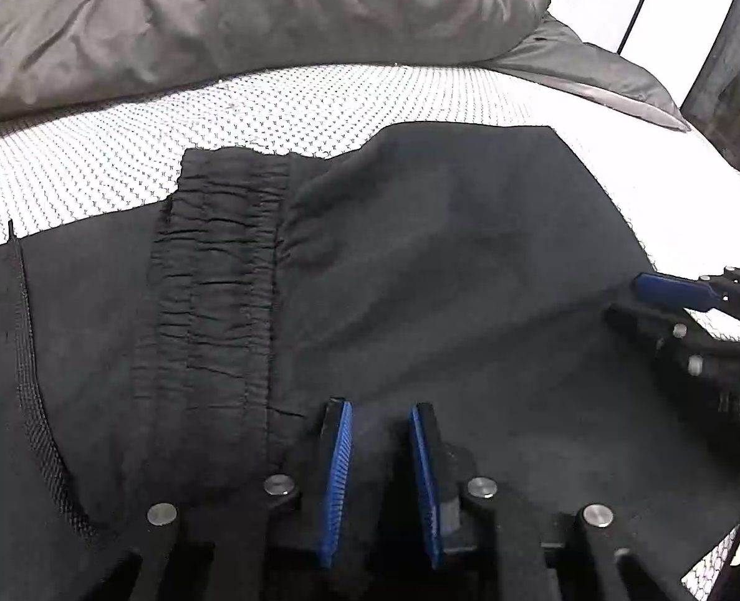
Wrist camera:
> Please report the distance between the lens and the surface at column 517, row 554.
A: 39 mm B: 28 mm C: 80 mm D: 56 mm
D
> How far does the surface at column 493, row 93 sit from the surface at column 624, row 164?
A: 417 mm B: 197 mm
B
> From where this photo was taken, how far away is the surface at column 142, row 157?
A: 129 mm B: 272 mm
B
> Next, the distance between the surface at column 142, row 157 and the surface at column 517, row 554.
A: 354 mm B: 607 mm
A
